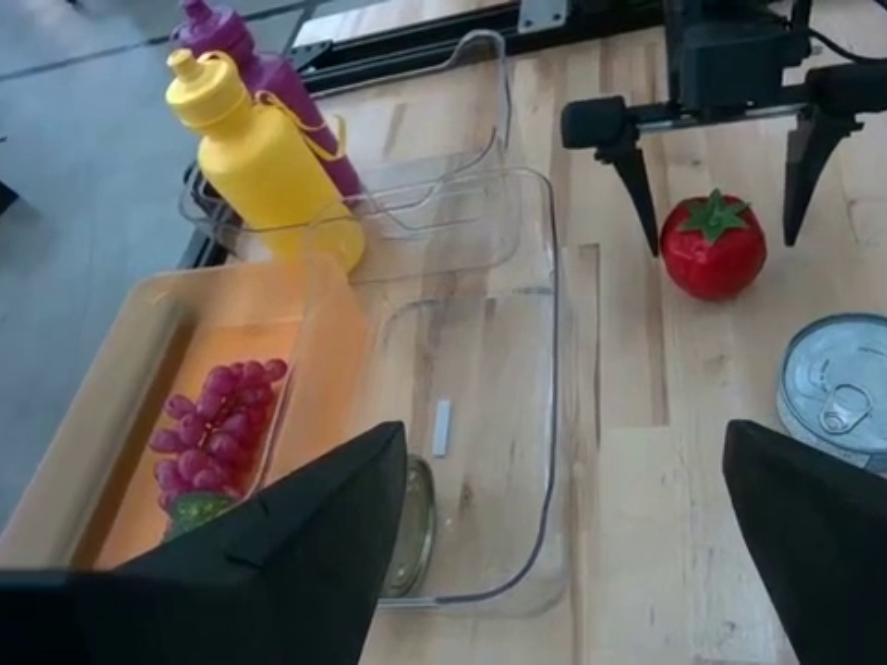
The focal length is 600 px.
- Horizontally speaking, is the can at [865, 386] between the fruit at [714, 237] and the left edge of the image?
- no
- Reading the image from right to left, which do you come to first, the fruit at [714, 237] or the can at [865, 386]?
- the can
